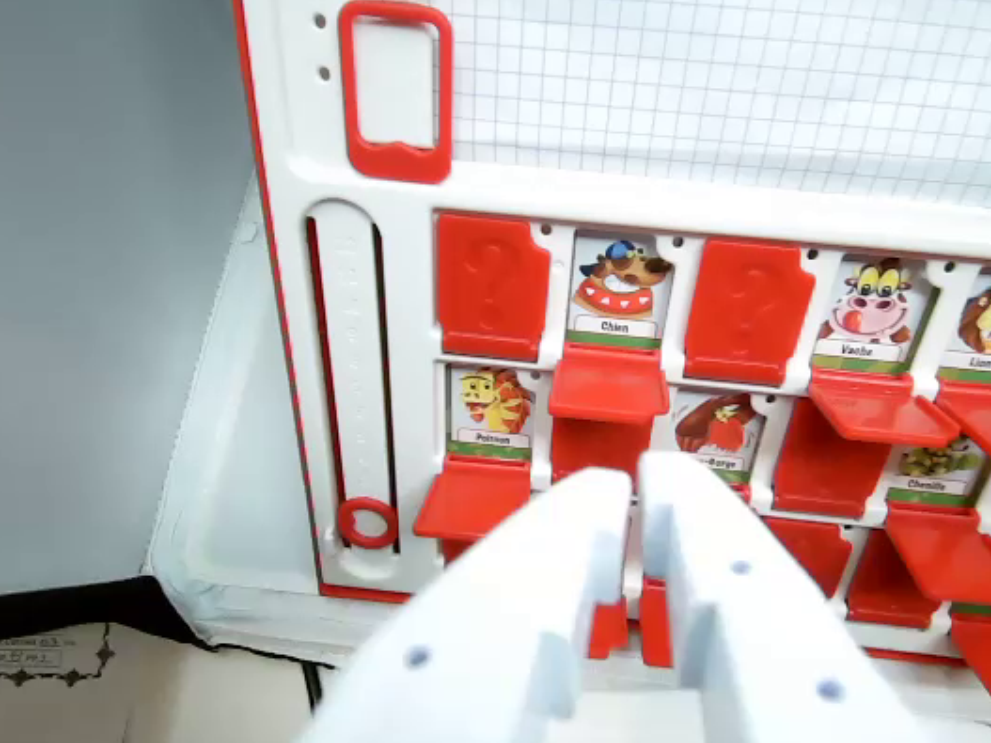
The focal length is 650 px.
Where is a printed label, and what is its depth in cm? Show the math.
Location: (621, 273)
Edges: (572, 285), (668, 293)
Size in pixels = sqrt((668 - 572)^2 + (293 - 285)^2) = 96 px
True size: about 2.5 cm
Depth = focal length * true size / size in pixels = 650 * 2.5 / 96 = 16.9 cm
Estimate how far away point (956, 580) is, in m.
0.165
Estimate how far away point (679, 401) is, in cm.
18.3
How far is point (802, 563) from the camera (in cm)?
19.7
